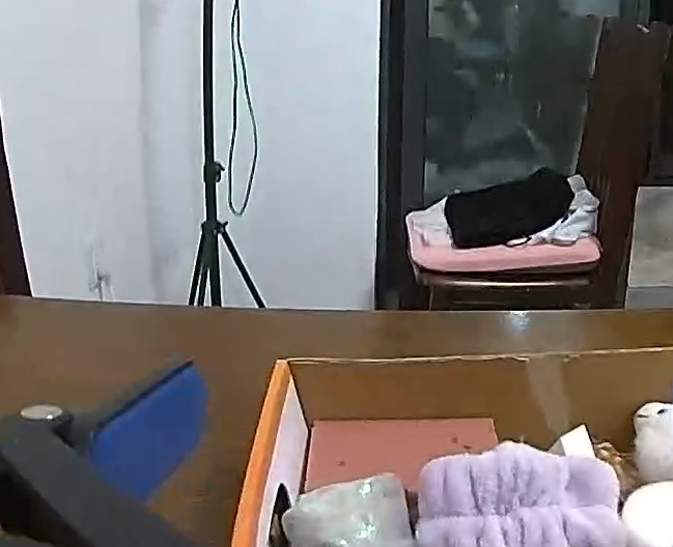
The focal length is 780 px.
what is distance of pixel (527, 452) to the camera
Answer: Around 32.9 cm.
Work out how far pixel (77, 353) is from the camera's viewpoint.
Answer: I'd say 56.5 cm.
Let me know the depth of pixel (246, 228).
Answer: I'd say 189.4 cm.
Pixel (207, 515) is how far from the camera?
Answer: About 39.3 cm from the camera.
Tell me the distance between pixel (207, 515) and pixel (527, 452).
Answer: roughly 17.1 cm
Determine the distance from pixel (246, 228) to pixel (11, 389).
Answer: Looks like 139.7 cm.
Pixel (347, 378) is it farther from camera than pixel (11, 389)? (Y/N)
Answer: N
